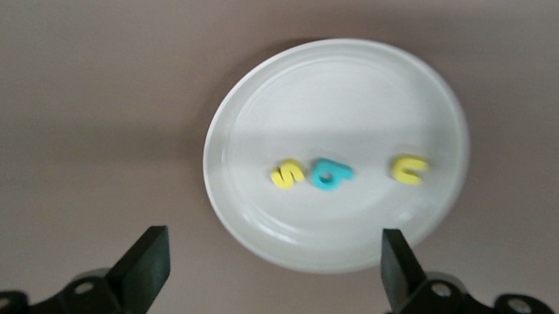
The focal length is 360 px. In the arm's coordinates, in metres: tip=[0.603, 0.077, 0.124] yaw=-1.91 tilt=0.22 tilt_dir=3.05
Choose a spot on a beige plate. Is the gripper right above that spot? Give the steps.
Beige plate: at (336, 152)
Going straight down, the gripper lands at: (277, 130)
Offset right in the picture ≈ 0.046 m
Offset up in the picture ≈ -0.022 m
Picture right, in the arm's axes = (cos(yaw), sin(yaw)) = (cos(-1.91), sin(-1.91)) = (-0.333, -0.943)
Picture up, in the arm's axes = (-sin(yaw), cos(yaw)) = (0.943, -0.333)
Move = offset right × picture right + offset up × picture up = 0.046 × (-0.333, -0.943) + (-0.022) × (0.943, -0.333) = (-0.036, -0.036) m
Target = tip + move = (0.603, 0.077) + (-0.036, -0.036) = (0.567, 0.041) m
Distance to move = √((-0.036)² + (-0.036)²) = 0.051 m
Lined up (within 0.02 m)? 0.051 ≥ 0.02, so no
